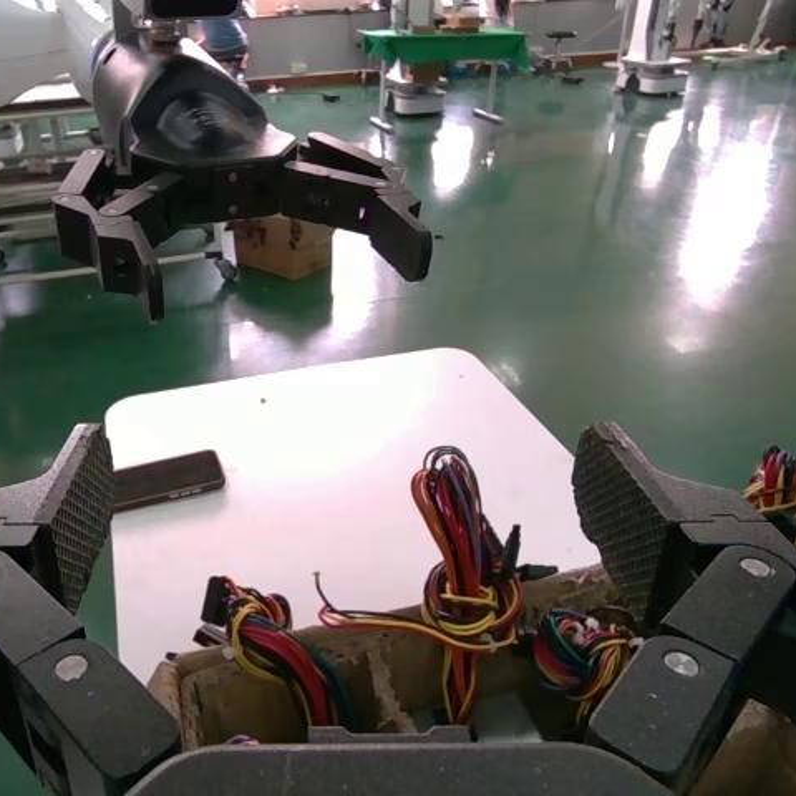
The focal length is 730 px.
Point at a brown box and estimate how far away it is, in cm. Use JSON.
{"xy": [279, 244], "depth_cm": 313.5}
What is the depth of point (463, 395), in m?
1.062
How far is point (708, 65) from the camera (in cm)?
737.9
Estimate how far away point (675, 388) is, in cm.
244.8
